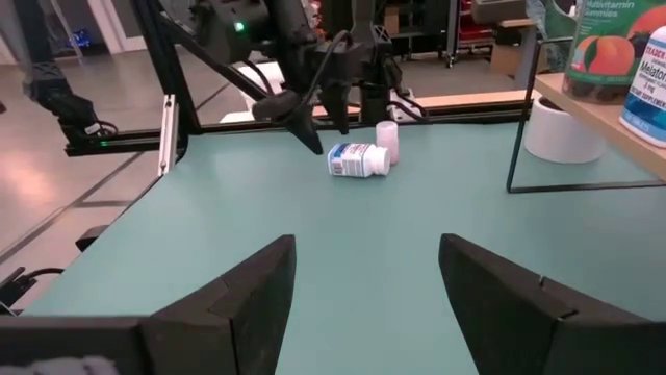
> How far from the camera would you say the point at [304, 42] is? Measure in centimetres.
39.8 centimetres
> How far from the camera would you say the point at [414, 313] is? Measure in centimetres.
29.3 centimetres
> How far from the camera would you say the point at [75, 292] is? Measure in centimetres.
35.1 centimetres
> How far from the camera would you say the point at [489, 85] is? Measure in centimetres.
312.3 centimetres
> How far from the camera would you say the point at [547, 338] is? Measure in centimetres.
5.9 centimetres
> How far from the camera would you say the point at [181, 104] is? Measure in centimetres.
62.1 centimetres
